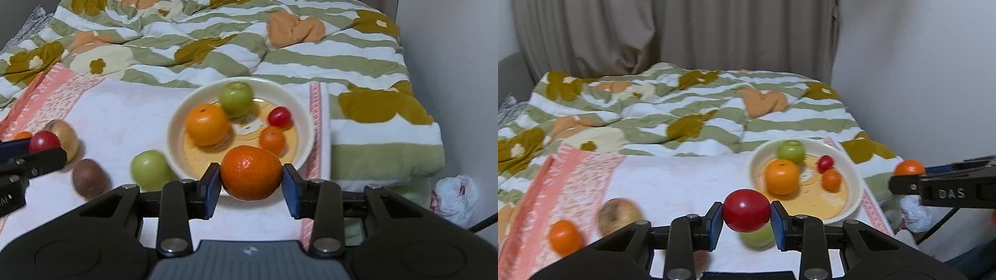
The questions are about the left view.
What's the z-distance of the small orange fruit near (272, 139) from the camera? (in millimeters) around 327 millimeters
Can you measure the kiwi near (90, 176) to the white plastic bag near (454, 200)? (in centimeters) around 79.7 centimeters
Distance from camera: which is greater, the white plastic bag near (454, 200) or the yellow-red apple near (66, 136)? the white plastic bag
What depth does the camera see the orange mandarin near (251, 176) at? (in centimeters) around 12.8 centimeters
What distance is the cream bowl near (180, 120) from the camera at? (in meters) around 0.372 meters
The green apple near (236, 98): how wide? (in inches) around 1.9 inches
